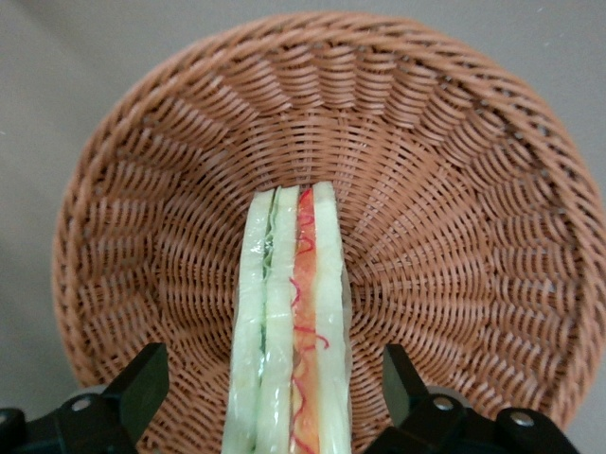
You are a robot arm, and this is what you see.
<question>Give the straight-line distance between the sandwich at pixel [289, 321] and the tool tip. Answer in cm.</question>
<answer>Approximately 1.5 cm</answer>
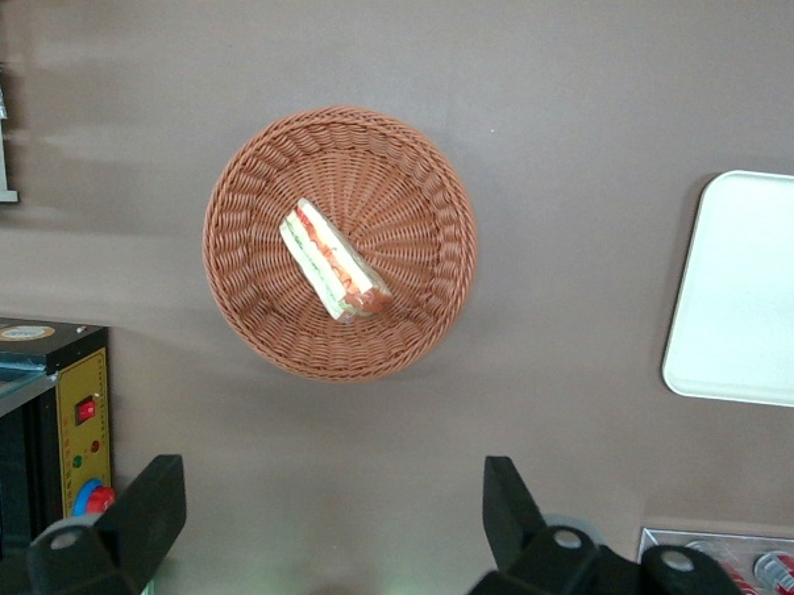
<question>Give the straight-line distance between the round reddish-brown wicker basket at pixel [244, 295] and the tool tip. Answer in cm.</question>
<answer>Approximately 44.5 cm</answer>
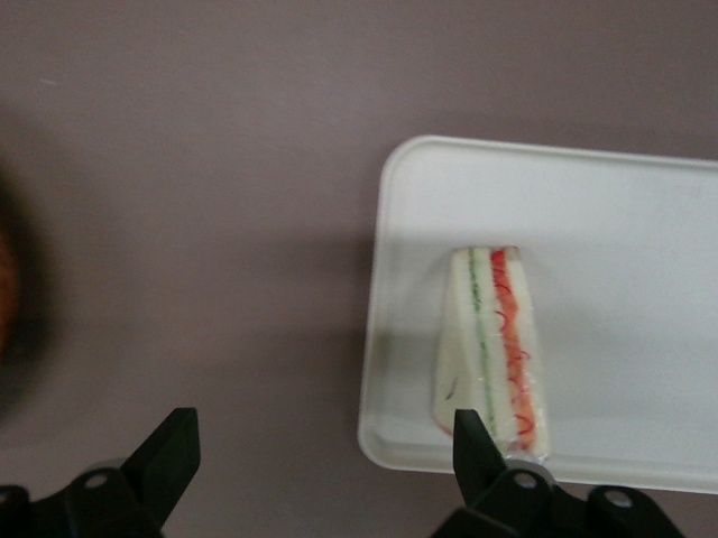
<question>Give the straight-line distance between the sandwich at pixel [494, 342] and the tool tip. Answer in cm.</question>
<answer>Approximately 15.2 cm</answer>
